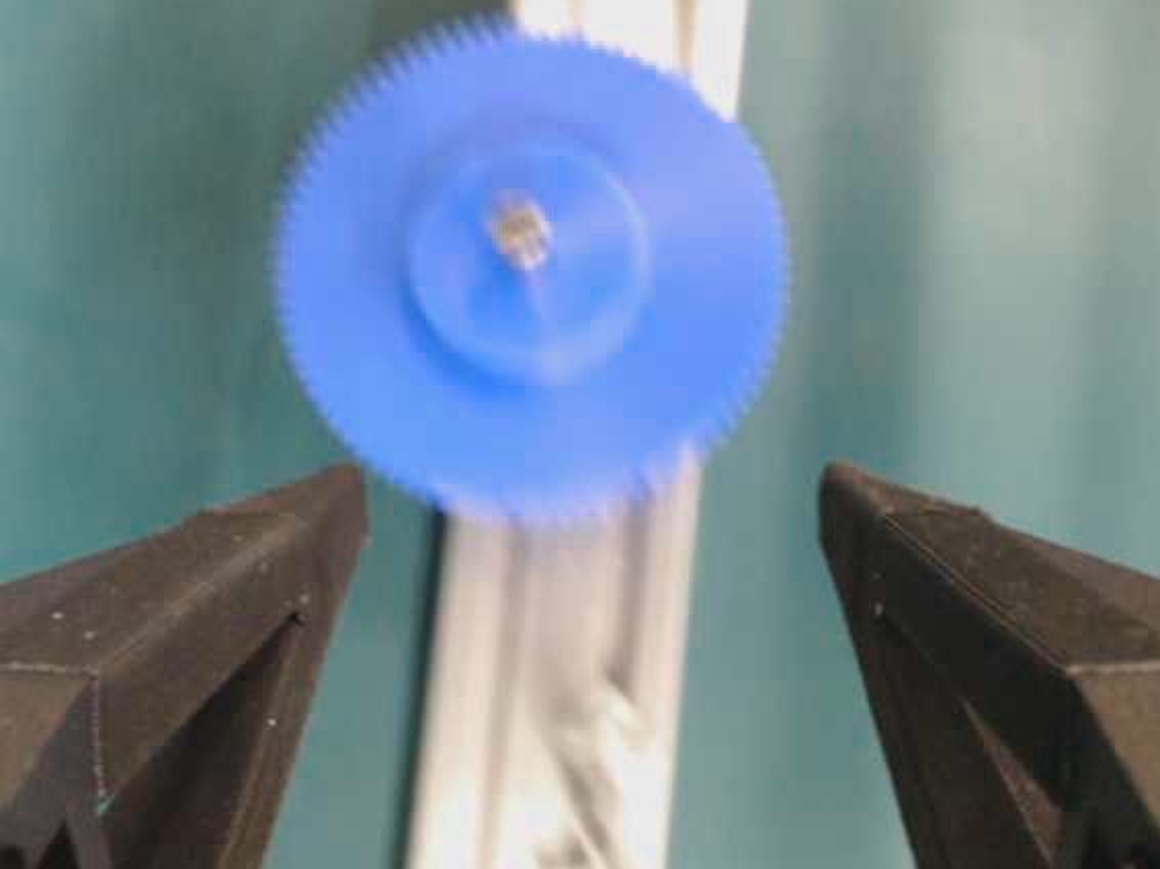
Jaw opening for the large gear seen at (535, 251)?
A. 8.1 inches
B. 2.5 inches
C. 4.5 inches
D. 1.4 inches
C. 4.5 inches
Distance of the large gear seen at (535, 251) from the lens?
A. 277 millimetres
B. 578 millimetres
A. 277 millimetres
